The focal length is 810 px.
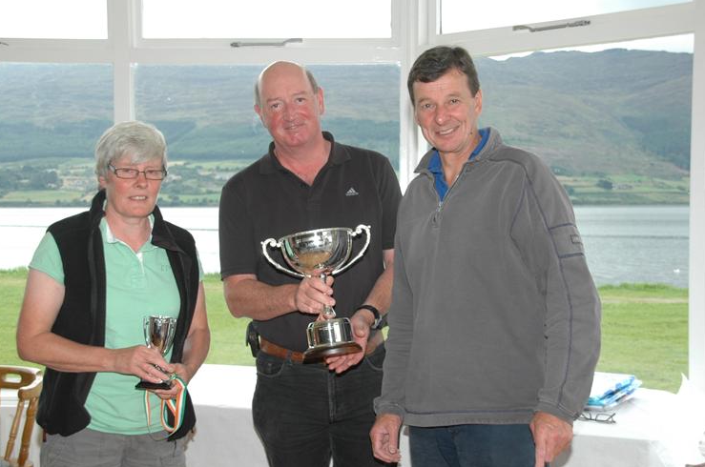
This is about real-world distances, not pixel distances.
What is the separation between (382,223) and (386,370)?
58 cm

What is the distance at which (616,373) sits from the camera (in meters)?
3.65

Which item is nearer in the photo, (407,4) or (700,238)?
(700,238)

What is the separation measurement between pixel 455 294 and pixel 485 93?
7.08ft

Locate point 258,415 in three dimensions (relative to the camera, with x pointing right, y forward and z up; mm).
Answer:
(-295, 2525, -568)

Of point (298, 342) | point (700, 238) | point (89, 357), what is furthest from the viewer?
point (700, 238)

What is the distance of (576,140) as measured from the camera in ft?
12.0

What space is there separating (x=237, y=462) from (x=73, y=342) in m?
1.52

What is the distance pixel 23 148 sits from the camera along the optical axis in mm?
4261

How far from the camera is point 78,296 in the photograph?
2.10 m

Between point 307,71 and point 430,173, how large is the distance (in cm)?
72

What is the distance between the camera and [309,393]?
2.44m

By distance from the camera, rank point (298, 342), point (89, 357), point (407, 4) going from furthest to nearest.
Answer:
point (407, 4), point (298, 342), point (89, 357)

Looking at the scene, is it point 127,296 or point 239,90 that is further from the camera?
point 239,90

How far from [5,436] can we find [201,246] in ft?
4.30

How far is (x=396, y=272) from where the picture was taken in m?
2.17

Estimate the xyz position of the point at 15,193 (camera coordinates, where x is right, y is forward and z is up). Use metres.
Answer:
(-1.77, 4.24, 0.21)

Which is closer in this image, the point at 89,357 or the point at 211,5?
the point at 89,357

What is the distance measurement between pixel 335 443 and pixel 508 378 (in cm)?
83

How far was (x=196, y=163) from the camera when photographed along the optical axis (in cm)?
417

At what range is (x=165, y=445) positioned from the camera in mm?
2191

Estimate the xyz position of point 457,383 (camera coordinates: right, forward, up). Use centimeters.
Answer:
(24, 185, -34)

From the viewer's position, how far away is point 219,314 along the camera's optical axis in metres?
4.19
